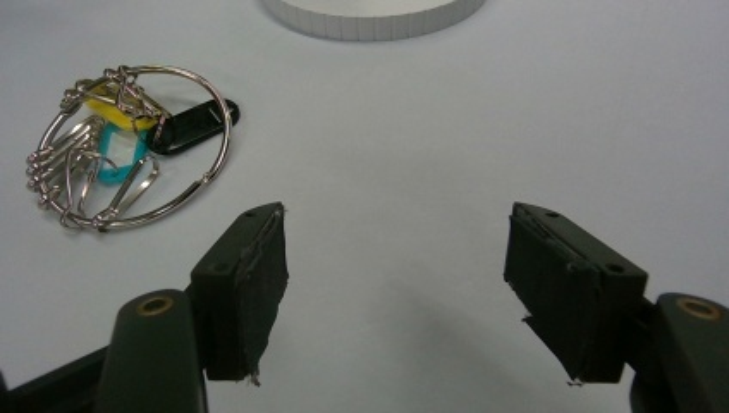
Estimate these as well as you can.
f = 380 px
From where the picture was taken, point <607, 255> is about 69 millimetres away.
From where the picture was taken, point <399, 123> is about 189 millimetres away.
From where the picture was taken, point <107, 264> is about 152 millimetres away.
